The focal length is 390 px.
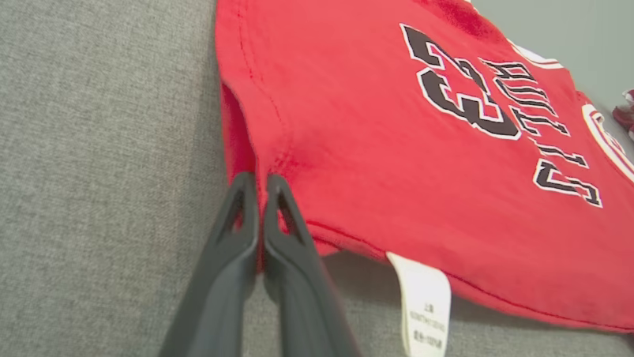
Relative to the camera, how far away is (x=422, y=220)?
0.613 ft

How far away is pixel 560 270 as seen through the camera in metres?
0.225

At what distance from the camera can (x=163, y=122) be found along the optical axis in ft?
0.457

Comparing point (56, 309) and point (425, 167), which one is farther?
point (425, 167)

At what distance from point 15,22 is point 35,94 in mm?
35

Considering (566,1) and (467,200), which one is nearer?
(467,200)

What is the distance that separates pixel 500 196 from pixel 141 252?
0.646 feet

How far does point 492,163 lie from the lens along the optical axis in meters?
0.250

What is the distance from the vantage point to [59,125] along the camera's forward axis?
0.380 feet

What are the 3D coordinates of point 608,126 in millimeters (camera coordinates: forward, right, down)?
(486, 325, -59)

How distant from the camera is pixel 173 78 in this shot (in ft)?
0.499

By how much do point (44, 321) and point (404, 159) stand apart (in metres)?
0.167

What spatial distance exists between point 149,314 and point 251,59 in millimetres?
119

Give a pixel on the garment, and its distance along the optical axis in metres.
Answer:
(409,132), 0.218 metres

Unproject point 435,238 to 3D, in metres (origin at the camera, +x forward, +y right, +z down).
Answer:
(0.184, 0.052, 0.026)

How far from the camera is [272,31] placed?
20.1cm

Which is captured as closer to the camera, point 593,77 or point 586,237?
point 586,237

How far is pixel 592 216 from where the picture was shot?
0.281m
